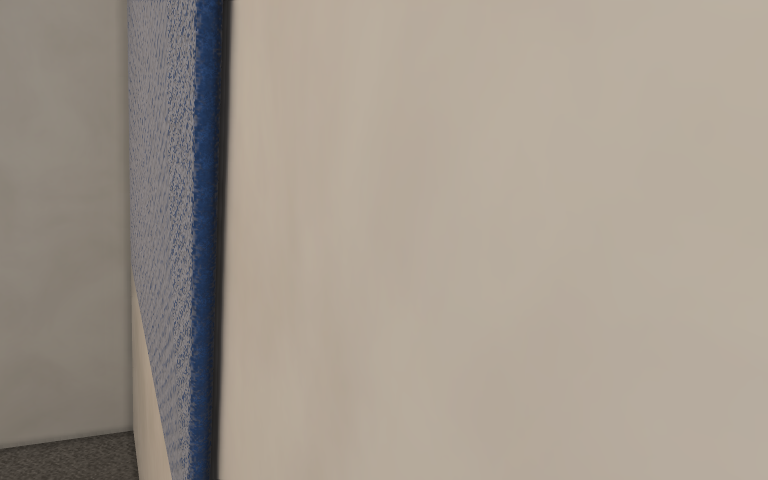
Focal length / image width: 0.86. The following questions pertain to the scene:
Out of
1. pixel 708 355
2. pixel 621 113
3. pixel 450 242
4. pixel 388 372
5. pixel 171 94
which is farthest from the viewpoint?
pixel 171 94

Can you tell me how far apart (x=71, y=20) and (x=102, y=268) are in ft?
2.908

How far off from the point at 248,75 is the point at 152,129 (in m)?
0.605

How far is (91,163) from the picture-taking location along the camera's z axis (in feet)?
7.728

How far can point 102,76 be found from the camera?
2.283 meters

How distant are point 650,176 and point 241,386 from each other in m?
0.587

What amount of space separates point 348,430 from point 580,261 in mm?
241

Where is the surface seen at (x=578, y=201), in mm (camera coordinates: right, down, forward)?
(62, -12, 209)

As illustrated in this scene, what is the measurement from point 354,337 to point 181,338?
545 millimetres

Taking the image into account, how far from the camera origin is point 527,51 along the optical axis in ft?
0.757

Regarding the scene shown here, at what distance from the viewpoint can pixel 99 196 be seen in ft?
7.876

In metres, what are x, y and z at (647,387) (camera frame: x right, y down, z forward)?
(0.074, 0.041, 0.185)

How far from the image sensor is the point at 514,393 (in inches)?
9.61

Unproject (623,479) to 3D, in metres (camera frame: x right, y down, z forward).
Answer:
(0.071, 0.071, 0.195)

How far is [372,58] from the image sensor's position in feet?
1.163

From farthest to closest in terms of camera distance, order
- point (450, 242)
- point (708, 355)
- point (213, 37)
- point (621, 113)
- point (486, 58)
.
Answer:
point (213, 37)
point (450, 242)
point (486, 58)
point (621, 113)
point (708, 355)

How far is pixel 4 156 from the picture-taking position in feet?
7.349

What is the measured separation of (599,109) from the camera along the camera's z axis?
199 mm

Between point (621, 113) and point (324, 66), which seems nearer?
point (621, 113)

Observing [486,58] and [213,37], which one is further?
[213,37]

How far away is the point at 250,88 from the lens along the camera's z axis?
617mm

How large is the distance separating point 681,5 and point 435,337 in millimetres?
174

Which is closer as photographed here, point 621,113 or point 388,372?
point 621,113
